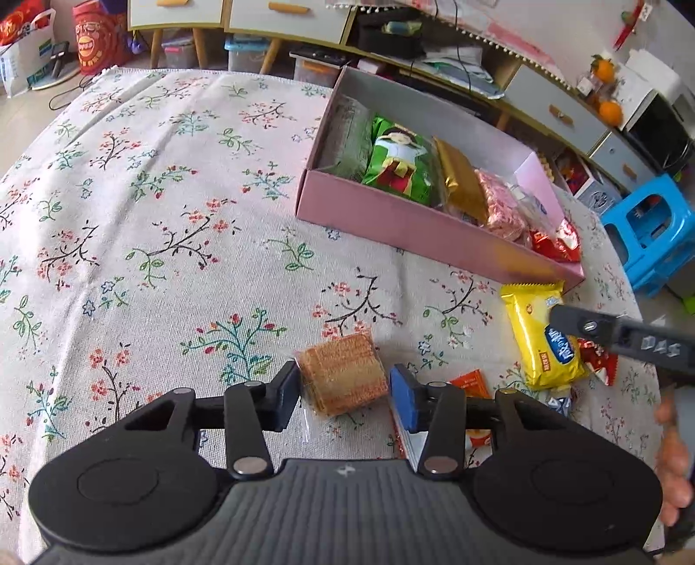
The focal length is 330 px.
From where the camera sits, does pixel (588, 355) lie nearer than pixel (468, 152)? Write 1 for yes and 0 for no.
1
How far apart, point to point, are pixel (466, 34) and pixel (230, 83)?
roughly 83.9 centimeters
What distance separates pixel (230, 83) from the camera?
roughly 28.3 centimeters
Guess how far pixel (223, 195) is from the lens.
roughly 21.1 centimeters
